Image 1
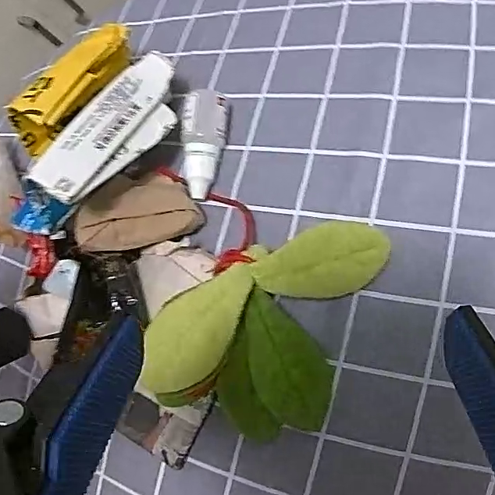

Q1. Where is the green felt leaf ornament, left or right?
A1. right

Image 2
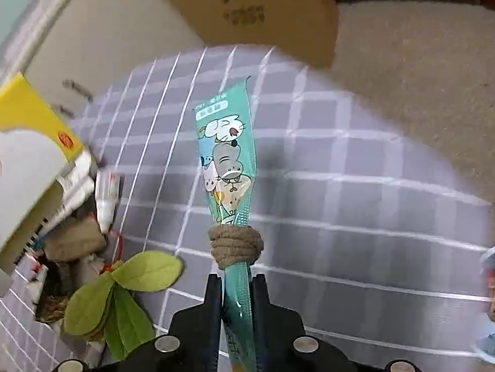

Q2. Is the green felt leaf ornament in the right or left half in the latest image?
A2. left

